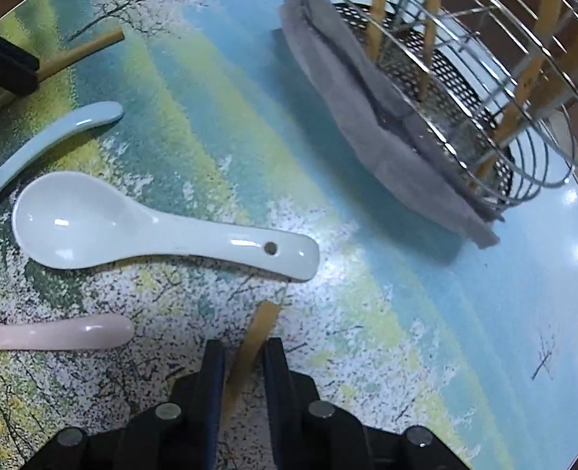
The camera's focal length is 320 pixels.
Looking at this photo, what's the depth of the point at (186, 67)? Report lengths in millimeters. Digits only.
216
What's the distance to the point at (378, 396) from the camera position? Report lengths in millimeters. Digits only.
174
the point at (455, 283) vs the point at (91, 372), which is further away
point at (455, 283)
